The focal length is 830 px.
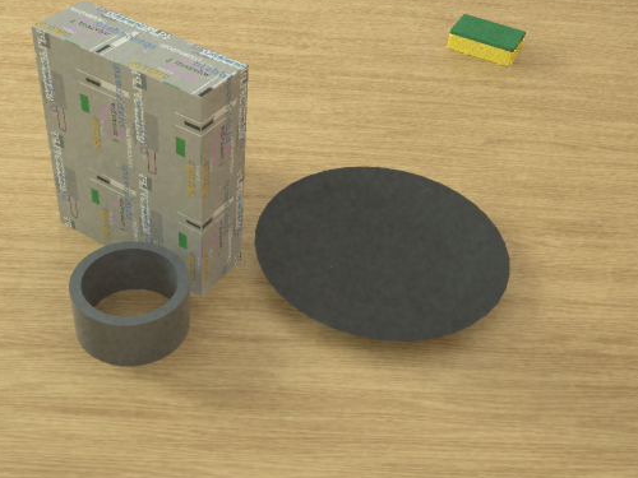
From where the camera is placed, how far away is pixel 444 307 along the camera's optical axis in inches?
28.15

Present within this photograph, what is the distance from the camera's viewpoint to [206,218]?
2.160 feet

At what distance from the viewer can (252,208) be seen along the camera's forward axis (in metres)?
0.806

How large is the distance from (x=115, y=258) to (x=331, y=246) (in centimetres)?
20.0

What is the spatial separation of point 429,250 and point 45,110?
0.365 m

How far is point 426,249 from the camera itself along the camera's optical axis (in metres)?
0.779

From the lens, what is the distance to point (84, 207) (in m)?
0.730

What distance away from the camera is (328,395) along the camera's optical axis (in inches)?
25.48

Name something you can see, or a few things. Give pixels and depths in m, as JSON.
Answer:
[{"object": "plate", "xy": [382, 254], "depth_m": 0.768}, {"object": "sponge", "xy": [486, 40], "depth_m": 1.049}, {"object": "box", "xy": [144, 137], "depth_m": 0.633}]

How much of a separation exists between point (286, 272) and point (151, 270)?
0.385ft

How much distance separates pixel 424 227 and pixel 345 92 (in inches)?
9.89

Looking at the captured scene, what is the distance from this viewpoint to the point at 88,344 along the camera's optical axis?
0.647 m

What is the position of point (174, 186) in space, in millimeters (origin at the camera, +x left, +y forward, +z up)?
(114, 647, 41)

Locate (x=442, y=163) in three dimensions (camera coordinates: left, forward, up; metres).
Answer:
(-0.132, 0.889, 0.081)

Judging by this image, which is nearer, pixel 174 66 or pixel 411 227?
pixel 174 66

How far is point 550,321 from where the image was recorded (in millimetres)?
729

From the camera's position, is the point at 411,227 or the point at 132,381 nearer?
the point at 132,381
